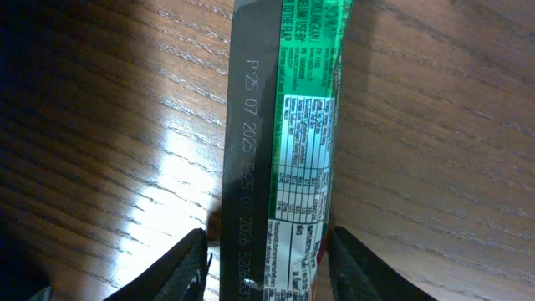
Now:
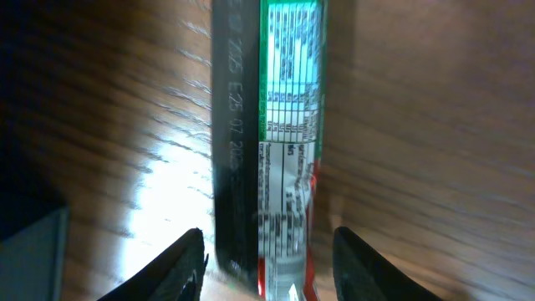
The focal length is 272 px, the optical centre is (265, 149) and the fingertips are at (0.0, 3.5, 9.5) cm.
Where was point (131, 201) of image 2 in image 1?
[115, 280]
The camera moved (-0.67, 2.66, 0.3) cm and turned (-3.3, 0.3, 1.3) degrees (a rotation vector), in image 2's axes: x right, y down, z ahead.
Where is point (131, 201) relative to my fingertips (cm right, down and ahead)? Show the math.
In image 1: (115, 280)
Lens distortion: small
Corrected for the turn = (115, 280) rotated by (3.3, -0.3, -1.3) degrees = (120, 265)
Disparity in y = 265 - 201 = 64 px
Pixels from centre = 265 - 149 = 116 px
Depth = (focal length * move down - pixels from centre * move ahead) / disparity = (272 * 2.66 - 116 * 0.3) / 64 = (723.52 - 34.8) / 64 = 688.72 / 64 = 10.8 cm
Right of the camera = (x - centre x) * depth / focal length = (131 - 265) * 10.8 / 272 = -5.3 cm
Down from the camera = (y - centre y) * depth / focal length = (201 - 149) * 10.8 / 272 = 2.1 cm
Offset = (right, down, depth) - fingertips = (-5.3, 2.1, 10.8) - (0.0, 3.5, 9.5) = (-5.3, -1.4, 1.3) cm
Would the fingertips close on that exact spot? no
